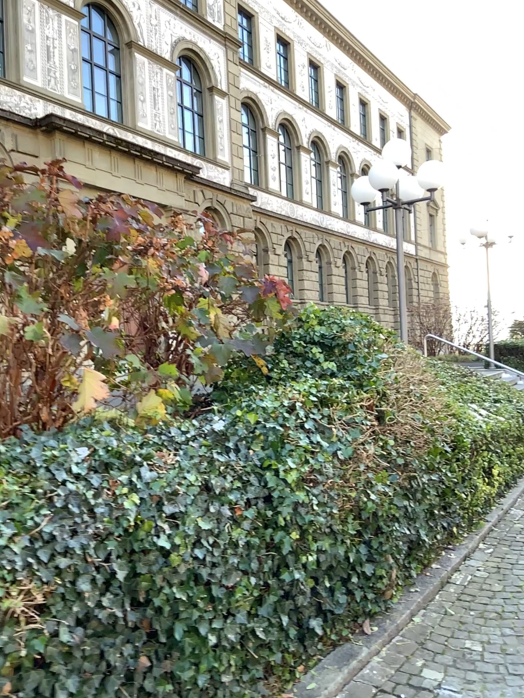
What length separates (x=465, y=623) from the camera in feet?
11.5

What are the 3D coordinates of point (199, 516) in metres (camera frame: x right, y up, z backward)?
(-0.26, -0.69, -2.41)

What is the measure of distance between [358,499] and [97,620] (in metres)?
1.85

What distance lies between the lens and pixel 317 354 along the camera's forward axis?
13.3ft

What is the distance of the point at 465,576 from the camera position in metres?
4.14

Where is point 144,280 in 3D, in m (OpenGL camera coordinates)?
(-0.61, 0.36, -3.05)

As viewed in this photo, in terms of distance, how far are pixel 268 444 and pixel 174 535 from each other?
86 cm

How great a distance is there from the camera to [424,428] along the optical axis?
174 inches

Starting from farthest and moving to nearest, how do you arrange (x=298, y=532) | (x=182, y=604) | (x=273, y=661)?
(x=298, y=532), (x=273, y=661), (x=182, y=604)

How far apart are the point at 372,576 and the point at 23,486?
228 centimetres

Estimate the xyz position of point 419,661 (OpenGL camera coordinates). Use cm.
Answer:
(83, -164, -309)

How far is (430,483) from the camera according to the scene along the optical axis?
435 cm

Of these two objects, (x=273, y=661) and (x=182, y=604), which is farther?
(x=273, y=661)

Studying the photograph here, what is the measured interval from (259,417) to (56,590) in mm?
1468

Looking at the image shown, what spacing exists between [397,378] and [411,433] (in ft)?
1.55

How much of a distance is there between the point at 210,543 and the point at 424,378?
9.95ft

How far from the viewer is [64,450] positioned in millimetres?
2243

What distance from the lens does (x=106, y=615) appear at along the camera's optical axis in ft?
6.38

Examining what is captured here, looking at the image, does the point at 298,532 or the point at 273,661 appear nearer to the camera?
the point at 273,661

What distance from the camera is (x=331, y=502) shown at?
3.13m

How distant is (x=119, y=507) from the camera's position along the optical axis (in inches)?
85.8

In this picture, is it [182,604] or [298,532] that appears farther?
[298,532]

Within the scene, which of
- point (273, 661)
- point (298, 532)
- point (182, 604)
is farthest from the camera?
point (298, 532)
